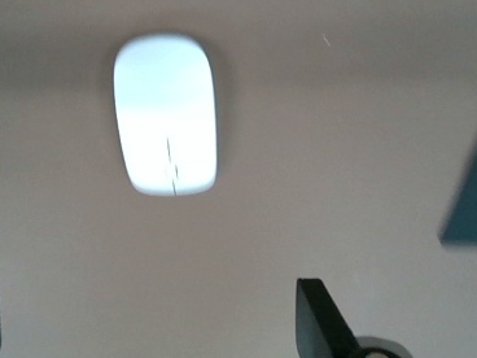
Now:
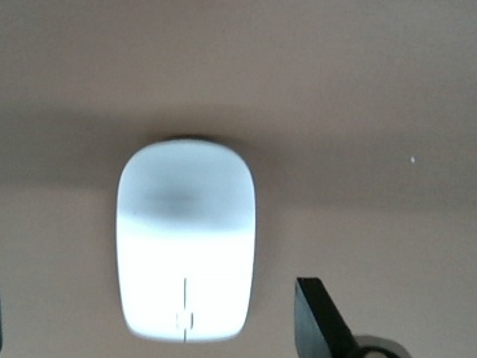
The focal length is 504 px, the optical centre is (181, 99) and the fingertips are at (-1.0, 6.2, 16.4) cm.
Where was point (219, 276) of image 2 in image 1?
[192, 135]
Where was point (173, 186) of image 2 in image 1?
[152, 68]
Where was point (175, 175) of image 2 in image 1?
[153, 61]
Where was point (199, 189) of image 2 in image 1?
[171, 70]
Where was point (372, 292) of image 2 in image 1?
[310, 146]
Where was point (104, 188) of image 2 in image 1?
[103, 77]
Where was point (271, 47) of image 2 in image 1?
out of view
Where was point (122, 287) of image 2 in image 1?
[124, 152]
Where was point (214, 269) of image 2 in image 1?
[187, 129]
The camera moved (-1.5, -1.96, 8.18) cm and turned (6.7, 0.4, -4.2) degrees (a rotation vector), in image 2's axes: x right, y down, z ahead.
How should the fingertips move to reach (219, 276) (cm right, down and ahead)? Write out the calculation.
Same point in image 1: (192, 135)
Lens distortion: small
Corrected for the turn = (192, 135) rotated by (-6.7, -0.4, 4.2) degrees = (184, 196)
Shift in y = 196 - 276 = -80 px
Pixels from centre = 196 - 99 = 97 px
Depth = (focal length · move down - pixels from centre · move ahead) / shift = (504 · (-1.96) - 97 · 8.18) / (-80) = (-987.84 - 793.46) / (-80) = -1781.3 / (-80) = 22.3 cm
Right of the camera = (x - centre x) · depth / focal length = (219 - 181) · 22.3 / 504 = 1.7 cm
Down from the camera = (y - centre y) · depth / focal length = (276 - 99) · 22.3 / 504 = 7.8 cm
From the fingertips = (right, down, depth) - fingertips = (1.7, 7.8, 22.3) - (-1.0, 6.2, 16.4) = (2.7, 1.6, 5.9) cm
Between the fingers? no
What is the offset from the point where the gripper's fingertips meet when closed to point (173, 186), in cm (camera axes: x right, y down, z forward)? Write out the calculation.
Same point in image 1: (152, 68)
Lens distortion: small
Corrected for the turn = (152, 68) rotated by (-6.7, -0.4, 4.2) degrees = (149, 125)
Shift in y = 125 - 186 = -61 px
Pixels from centre = 125 - 99 = 26 px
Depth = (focal length · move down - pixels from centre · move ahead) / shift = (504 · (-1.96) - 26 · 8.18) / (-61) = (-987.84 - 212.68) / (-61) = -1200.52 / (-61) = 19.7 cm
Right of the camera = (x - centre x) · depth / focal length = (173 - 181) · 19.7 / 504 = -0.3 cm
Down from the camera = (y - centre y) · depth / focal length = (186 - 99) · 19.7 / 504 = 3.4 cm
From the fingertips = (right, down, depth) - fingertips = (-0.3, 3.4, 19.7) - (-1.0, 6.2, 16.4) = (0.7, -2.8, 3.3) cm
Between the fingers? no
